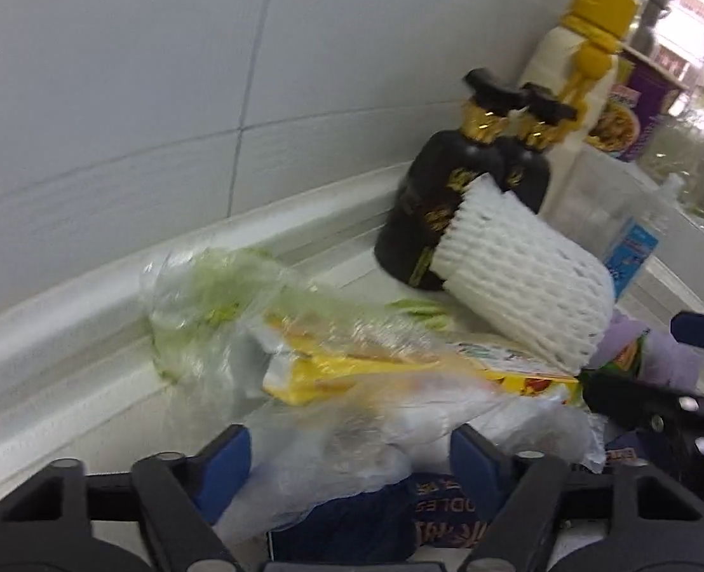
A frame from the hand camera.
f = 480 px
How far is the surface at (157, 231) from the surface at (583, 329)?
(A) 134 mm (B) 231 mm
B
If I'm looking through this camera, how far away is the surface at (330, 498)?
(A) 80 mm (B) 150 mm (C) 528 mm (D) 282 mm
B
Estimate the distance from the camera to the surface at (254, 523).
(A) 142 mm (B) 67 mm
A
